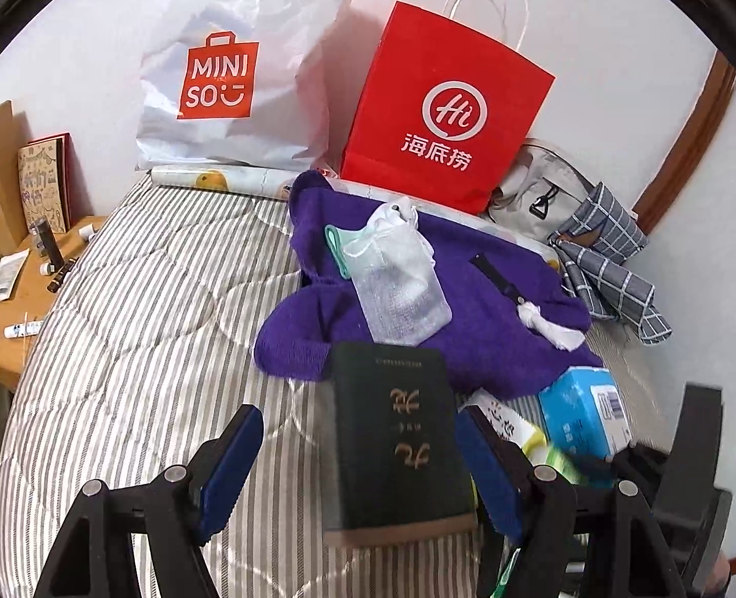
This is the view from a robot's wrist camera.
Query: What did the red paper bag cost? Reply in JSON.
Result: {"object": "red paper bag", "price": null, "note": "can't tell from the photo"}
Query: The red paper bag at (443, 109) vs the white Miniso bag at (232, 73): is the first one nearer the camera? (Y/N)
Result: N.
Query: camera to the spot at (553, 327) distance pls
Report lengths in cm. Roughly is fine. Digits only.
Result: 31
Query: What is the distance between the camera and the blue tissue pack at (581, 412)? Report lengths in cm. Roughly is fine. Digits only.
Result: 23
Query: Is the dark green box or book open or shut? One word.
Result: Shut
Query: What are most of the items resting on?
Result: They are on a striped, quilted mattress or bed cover.
